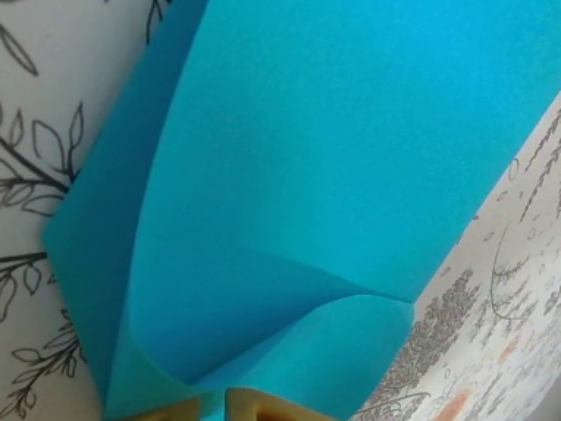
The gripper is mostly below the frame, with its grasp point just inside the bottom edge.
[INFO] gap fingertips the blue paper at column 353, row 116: 5.3 cm.
